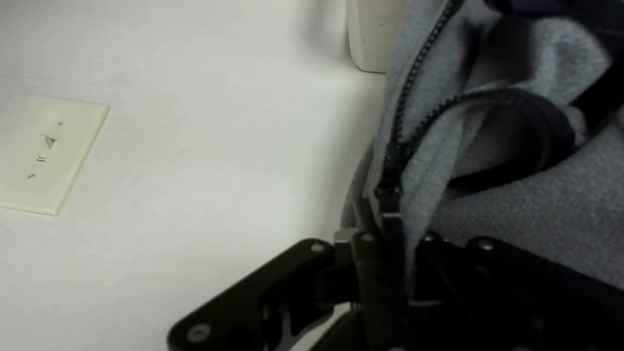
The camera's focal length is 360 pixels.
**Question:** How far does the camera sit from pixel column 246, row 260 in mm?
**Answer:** 317 mm

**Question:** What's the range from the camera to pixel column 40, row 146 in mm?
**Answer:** 366 mm

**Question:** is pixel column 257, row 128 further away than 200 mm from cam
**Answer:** Yes

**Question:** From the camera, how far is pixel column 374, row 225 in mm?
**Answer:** 136 mm

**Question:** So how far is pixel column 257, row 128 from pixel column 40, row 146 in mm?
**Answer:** 222 mm

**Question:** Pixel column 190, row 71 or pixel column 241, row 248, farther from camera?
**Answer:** Pixel column 190, row 71

